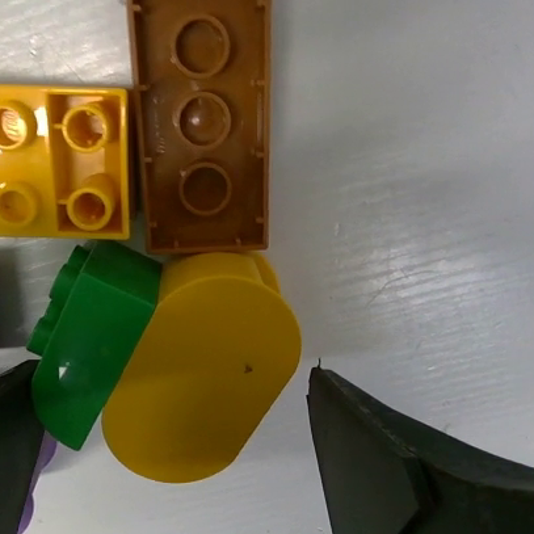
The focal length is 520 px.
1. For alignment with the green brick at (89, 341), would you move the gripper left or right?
left
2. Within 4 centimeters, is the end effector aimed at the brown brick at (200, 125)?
no
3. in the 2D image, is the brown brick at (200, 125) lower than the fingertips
no
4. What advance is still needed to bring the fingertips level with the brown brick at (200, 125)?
approx. 1.2 inches
